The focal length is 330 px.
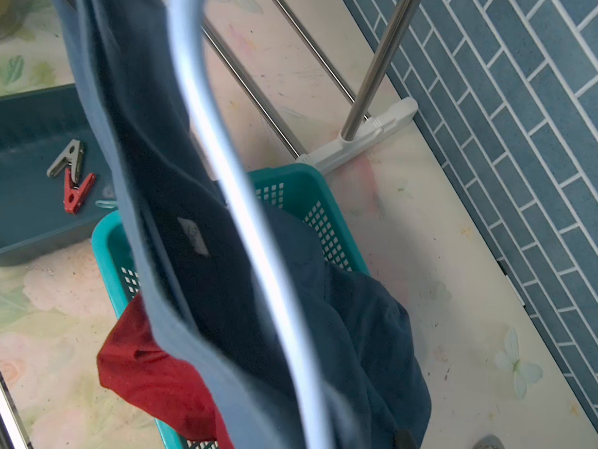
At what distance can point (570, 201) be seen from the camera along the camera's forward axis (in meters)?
0.452

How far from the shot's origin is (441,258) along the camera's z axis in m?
0.580

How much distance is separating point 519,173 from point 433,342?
1.022 feet

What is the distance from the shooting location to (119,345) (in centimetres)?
32.9

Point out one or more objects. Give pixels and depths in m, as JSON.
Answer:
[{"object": "grey clothespin", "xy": [67, 156], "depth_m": 0.501}, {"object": "red clothespin", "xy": [79, 191], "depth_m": 0.487}]

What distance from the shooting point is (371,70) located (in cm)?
43.7

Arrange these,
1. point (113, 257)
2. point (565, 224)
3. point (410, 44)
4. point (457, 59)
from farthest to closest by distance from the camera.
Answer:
point (410, 44) > point (457, 59) > point (565, 224) > point (113, 257)

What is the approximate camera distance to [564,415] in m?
0.514

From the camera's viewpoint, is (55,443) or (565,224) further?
(565,224)

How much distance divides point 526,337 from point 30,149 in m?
0.832

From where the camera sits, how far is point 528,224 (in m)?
0.525

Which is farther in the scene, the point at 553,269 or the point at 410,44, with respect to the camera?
the point at 410,44

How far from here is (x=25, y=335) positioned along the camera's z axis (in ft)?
1.400

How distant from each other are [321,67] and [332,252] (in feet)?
1.277

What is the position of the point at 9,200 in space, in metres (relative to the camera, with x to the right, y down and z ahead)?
(-0.340, -0.022, 0.476)

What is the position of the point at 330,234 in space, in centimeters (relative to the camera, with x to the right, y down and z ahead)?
(4.7, 1.4, 45.1)

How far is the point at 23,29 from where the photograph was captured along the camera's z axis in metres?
0.567

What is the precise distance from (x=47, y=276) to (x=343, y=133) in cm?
42.8
